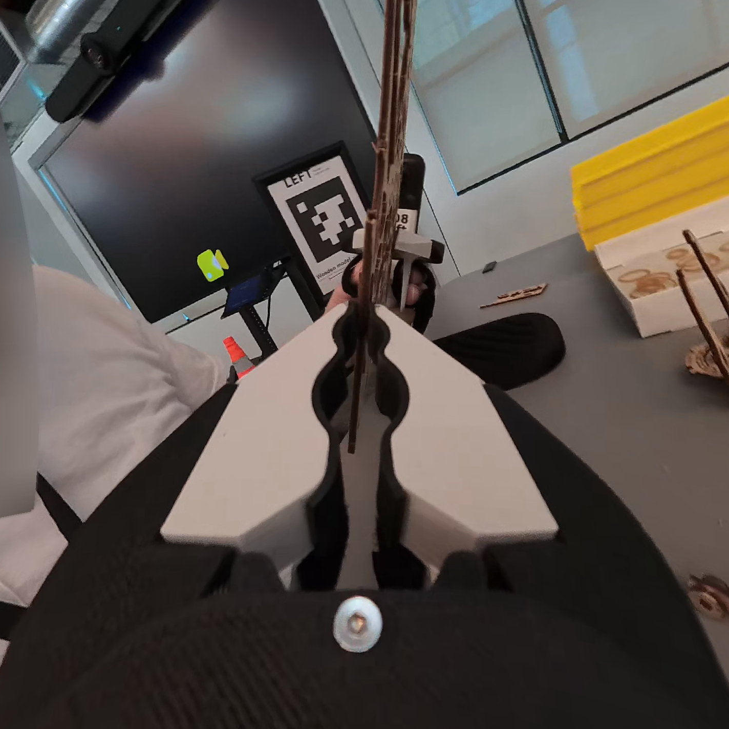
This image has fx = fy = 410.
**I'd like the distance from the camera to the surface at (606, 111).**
230 cm

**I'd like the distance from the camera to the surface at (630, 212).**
44 cm

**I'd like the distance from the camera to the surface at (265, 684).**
5 cm

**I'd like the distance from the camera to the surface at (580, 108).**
234 cm

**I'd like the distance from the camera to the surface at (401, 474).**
7 cm

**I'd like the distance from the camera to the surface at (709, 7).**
197 cm

